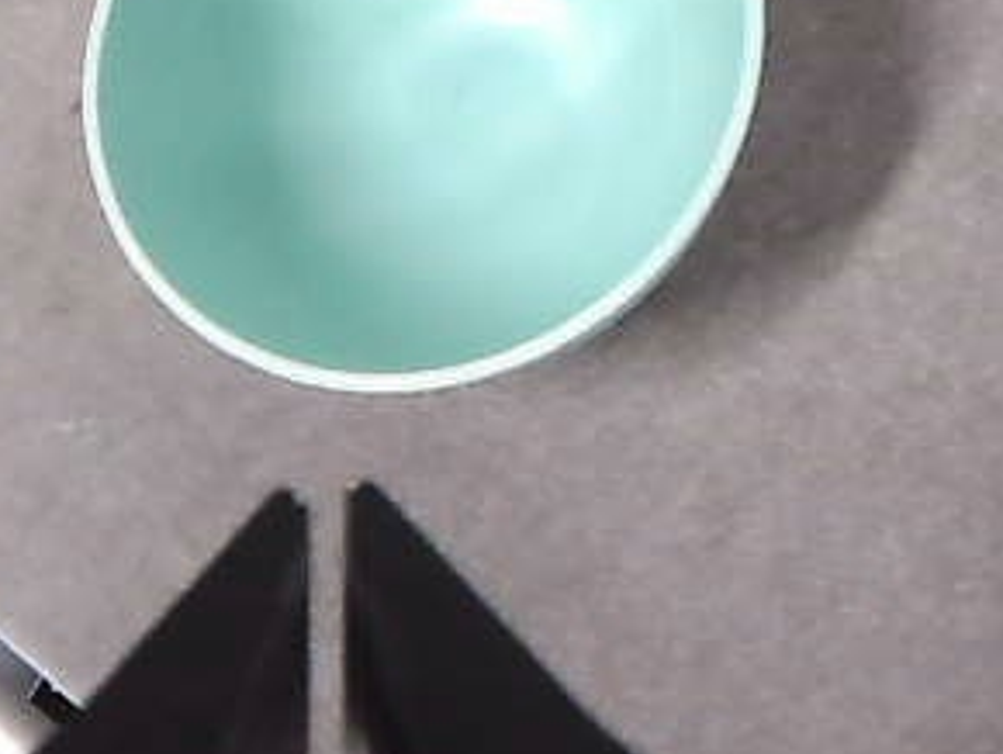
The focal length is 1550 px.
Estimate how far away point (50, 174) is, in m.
0.347
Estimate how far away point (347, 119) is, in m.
0.320
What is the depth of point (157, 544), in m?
0.313
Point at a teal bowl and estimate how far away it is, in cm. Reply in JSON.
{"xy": [423, 57], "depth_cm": 32.1}
